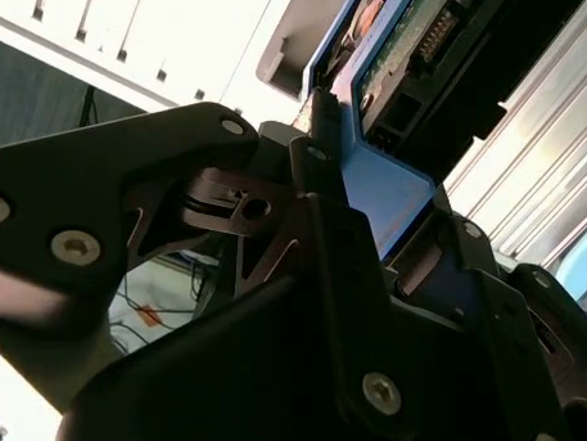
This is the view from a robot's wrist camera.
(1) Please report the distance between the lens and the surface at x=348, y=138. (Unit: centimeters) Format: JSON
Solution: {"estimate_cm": 13.2}
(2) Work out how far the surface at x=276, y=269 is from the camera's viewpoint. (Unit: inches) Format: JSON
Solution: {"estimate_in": 3.9}
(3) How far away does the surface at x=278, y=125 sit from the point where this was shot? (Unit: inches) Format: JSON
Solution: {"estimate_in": 5.1}
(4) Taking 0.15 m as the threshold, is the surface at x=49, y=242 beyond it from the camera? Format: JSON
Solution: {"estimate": false}
